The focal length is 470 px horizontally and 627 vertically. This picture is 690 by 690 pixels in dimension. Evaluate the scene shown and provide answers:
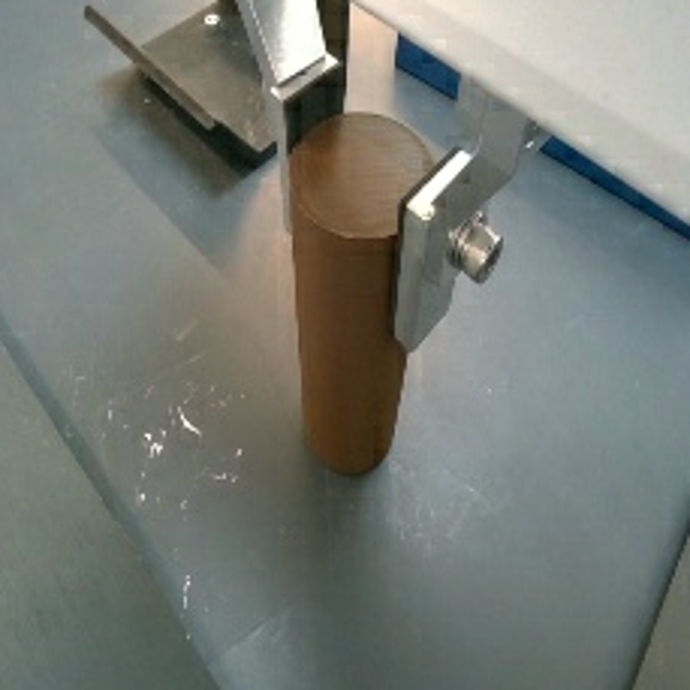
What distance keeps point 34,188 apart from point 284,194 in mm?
201

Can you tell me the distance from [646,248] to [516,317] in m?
0.09

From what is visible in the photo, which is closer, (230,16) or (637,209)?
(637,209)

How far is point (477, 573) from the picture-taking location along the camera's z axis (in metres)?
0.18

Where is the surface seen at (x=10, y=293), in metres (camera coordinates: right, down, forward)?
(-0.167, -0.019, 0.231)

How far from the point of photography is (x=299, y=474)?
19.6 cm

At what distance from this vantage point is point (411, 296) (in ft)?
0.40

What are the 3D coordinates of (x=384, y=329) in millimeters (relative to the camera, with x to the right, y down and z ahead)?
(12, -3, 140)

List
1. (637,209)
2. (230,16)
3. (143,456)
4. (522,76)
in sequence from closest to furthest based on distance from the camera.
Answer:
1. (522,76)
2. (143,456)
3. (637,209)
4. (230,16)

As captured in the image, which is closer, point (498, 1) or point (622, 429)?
point (498, 1)

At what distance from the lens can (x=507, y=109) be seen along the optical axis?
9.5cm

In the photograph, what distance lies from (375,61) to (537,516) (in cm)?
25.2

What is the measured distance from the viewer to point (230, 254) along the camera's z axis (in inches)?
9.74

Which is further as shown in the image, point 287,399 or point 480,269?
point 287,399

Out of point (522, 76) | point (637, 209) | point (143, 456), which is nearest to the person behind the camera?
point (522, 76)

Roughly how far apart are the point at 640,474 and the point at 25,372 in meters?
0.28

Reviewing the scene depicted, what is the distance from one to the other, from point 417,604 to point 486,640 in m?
0.03

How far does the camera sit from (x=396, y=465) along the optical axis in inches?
7.88

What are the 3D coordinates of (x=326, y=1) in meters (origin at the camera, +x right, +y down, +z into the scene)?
(-0.011, -0.152, 0.277)

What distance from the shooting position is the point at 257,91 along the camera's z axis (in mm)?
299

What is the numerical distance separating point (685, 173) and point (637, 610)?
0.532ft

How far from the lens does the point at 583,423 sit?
0.698 feet

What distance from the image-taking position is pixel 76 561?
152 millimetres
